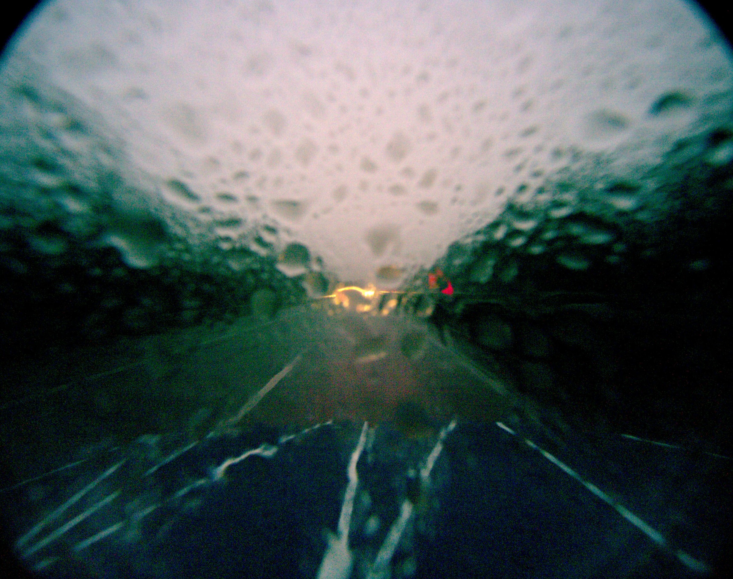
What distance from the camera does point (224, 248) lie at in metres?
74.8

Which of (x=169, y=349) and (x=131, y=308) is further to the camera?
(x=131, y=308)

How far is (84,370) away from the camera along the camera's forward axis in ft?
20.4

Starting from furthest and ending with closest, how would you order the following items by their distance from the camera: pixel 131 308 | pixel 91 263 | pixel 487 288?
pixel 487 288
pixel 131 308
pixel 91 263

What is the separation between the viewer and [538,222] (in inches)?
2043

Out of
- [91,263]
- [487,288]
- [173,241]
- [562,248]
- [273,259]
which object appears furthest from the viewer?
[273,259]

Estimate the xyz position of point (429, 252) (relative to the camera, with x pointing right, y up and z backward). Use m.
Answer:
(18.20, 11.87, -76.15)

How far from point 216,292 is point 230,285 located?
2.15m

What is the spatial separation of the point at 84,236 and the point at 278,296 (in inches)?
848

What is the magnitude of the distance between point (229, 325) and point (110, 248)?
18.0m

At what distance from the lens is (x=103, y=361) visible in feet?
22.8

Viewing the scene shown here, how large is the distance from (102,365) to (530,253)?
50740 millimetres

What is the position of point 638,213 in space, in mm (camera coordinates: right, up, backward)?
(35479, 10345, -33799)

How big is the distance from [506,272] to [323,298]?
4291 centimetres

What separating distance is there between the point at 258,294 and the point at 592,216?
60277mm

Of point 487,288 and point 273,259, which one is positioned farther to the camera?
point 273,259

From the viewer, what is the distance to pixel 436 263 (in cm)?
7625

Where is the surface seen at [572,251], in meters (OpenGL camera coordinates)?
(33.00, 6.58, -41.45)

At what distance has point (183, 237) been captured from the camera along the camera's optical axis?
62.4 metres

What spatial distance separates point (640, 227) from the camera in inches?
1266

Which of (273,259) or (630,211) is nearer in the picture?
(630,211)

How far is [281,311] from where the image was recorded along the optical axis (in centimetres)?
2364

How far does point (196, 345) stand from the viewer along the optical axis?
894cm
